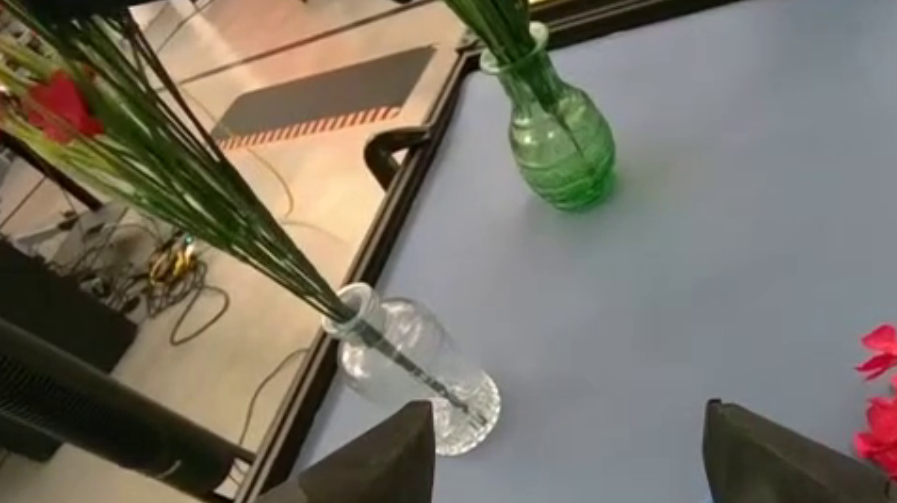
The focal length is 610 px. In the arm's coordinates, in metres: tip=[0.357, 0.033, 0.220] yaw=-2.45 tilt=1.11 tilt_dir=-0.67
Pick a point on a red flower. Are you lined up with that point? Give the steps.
Red flower: pixel (65, 117)
Going straight down, the gripper lands: below the picture
Gap right in the picture ≈ -0.167 m
Gap up in the picture ≈ 0.142 m
Picture right, in the arm's axes = (cos(yaw), sin(yaw)) = (cos(-2.45), sin(-2.45)) = (-0.770, -0.638)
Picture up, in the arm's axes = (-sin(yaw), cos(yaw)) = (0.638, -0.770)
Move = gap right * picture right + gap up * picture up = -0.167 * (-0.770, -0.638) + 0.142 * (0.638, -0.770) = (0.219, -0.003) m
Target = tip + move = (0.357, 0.033) + (0.219, -0.003) = (0.576, 0.030) m
Distance to move = sqrt(0.219^2 + (-0.003)^2) = 0.219 m
Lined up (within 0.02 m)? 0.219 >= 0.02, so no
